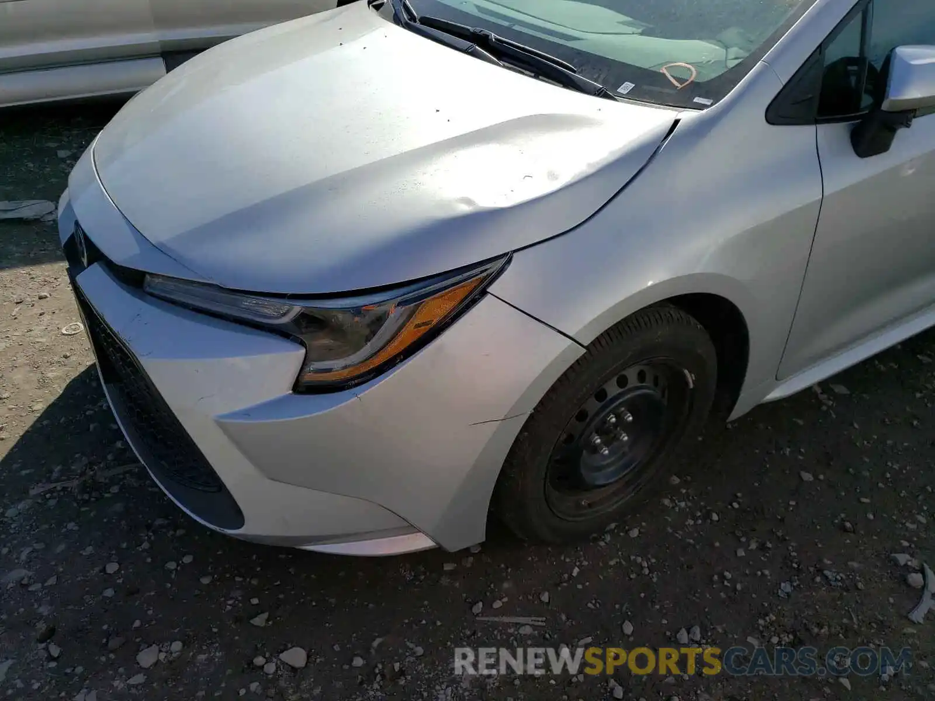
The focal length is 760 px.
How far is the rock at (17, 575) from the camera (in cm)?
213.5
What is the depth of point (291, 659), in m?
1.959
